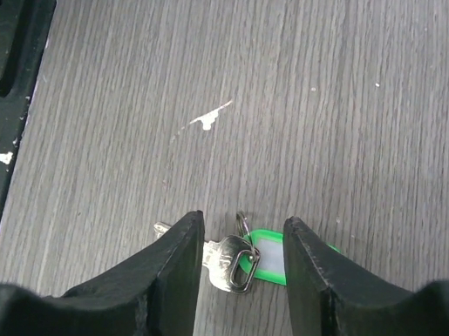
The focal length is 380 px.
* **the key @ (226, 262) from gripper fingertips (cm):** 3
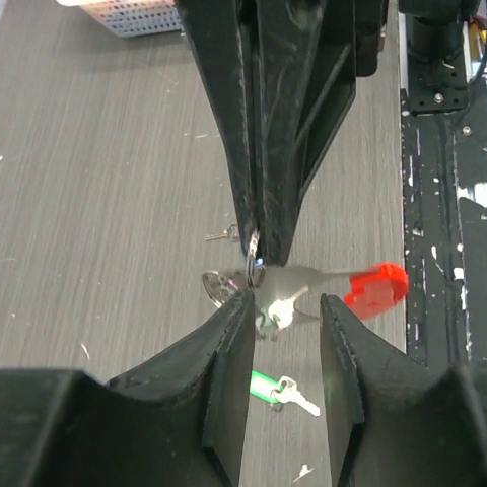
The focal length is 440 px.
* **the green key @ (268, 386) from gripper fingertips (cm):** 34
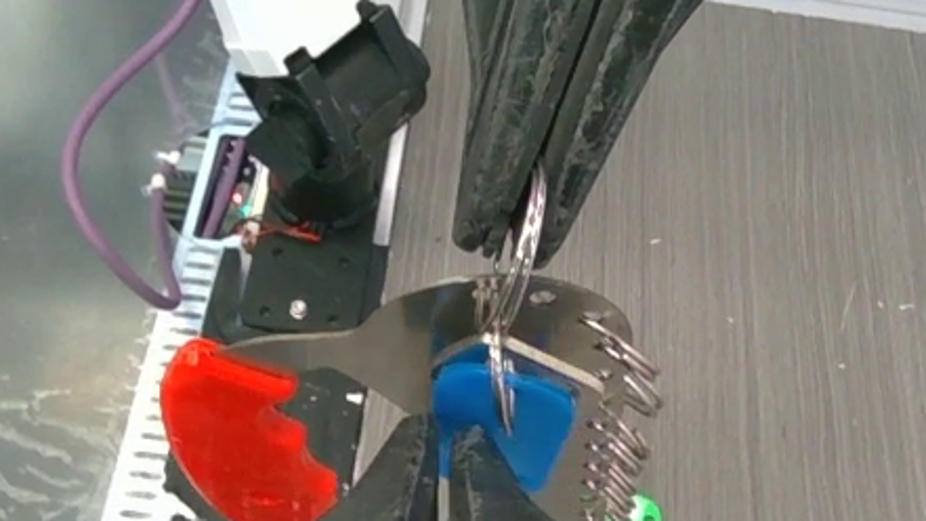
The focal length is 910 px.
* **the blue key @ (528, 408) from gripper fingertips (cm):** 2
